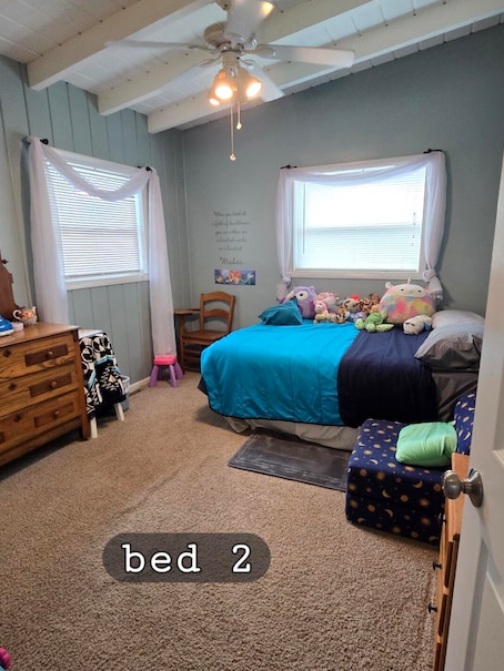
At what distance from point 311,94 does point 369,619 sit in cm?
395

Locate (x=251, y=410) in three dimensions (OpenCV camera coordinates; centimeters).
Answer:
(-1, 54, 276)

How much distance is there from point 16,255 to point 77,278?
54 centimetres

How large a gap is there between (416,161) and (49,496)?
3703 mm

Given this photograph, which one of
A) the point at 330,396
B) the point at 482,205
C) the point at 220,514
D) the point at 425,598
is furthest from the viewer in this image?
the point at 482,205

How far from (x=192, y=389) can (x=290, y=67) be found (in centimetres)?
293

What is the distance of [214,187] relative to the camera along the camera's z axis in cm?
416

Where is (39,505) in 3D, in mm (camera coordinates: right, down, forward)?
(-1160, 923, 2091)

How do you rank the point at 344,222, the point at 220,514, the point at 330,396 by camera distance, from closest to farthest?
the point at 220,514
the point at 330,396
the point at 344,222

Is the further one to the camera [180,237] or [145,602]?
[180,237]

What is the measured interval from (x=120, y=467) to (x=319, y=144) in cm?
329

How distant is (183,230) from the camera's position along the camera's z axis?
4370 millimetres

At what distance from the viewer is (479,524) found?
79cm

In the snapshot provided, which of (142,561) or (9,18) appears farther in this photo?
(9,18)

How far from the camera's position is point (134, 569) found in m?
1.69

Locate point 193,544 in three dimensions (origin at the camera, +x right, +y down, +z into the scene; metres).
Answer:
(-0.27, 0.97, 1.81)

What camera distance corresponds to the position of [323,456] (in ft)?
8.33

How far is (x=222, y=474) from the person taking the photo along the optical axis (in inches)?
92.7

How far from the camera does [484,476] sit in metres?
0.76

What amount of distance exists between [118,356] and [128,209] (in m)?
1.42

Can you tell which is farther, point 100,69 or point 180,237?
point 180,237

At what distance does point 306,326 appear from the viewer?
3.48 meters

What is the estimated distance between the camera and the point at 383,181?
353cm
